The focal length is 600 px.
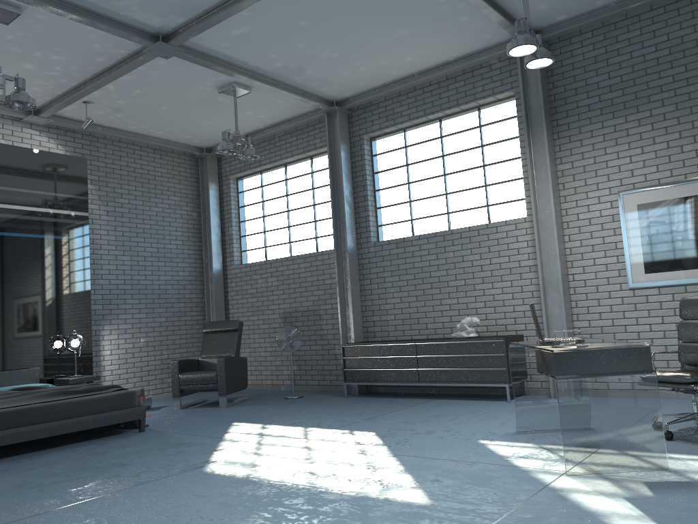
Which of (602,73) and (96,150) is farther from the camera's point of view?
(96,150)

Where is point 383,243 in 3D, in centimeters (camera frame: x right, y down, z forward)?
(46, -25, 811)

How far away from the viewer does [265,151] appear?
31.4 feet

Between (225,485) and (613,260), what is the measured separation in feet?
14.9

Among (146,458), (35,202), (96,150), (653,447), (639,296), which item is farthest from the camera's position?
(96,150)

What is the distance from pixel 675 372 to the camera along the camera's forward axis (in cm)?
417

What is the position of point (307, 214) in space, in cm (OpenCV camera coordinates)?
(-64, -73, 925)

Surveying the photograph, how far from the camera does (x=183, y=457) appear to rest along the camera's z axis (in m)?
4.75

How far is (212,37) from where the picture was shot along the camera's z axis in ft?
20.7

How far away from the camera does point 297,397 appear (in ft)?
26.3

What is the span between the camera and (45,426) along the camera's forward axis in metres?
5.36

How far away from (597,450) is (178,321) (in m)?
7.35

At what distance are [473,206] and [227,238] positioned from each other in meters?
4.41

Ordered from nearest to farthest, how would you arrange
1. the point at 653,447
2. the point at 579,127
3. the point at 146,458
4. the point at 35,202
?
the point at 653,447
the point at 146,458
the point at 579,127
the point at 35,202

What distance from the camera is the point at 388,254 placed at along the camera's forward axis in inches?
317

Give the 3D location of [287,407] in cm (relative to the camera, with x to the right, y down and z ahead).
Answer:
(-72, 173, 718)

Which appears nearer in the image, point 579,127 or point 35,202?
point 579,127

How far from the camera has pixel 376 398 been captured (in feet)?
24.3

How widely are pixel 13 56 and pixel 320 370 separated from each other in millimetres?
5410

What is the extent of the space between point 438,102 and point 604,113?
2.06m

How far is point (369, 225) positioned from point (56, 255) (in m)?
4.18

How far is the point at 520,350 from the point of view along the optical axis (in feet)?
15.9

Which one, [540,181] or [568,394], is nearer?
[568,394]
